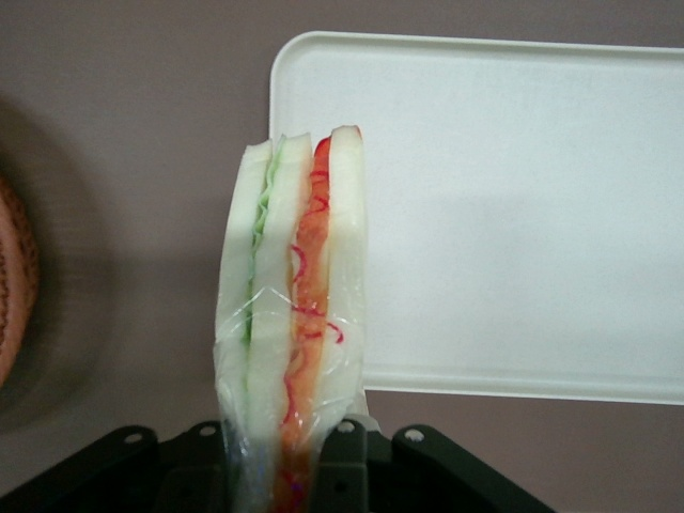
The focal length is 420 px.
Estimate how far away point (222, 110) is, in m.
0.31
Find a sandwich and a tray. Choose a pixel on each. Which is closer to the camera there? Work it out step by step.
Sandwich: pixel (292, 341), depth ≈ 12.3 cm
Tray: pixel (512, 214), depth ≈ 32.0 cm
Compare the depths: 12.3 < 32.0
Closer to the camera: sandwich
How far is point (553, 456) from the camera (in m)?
0.35
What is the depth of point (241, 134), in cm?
31.6
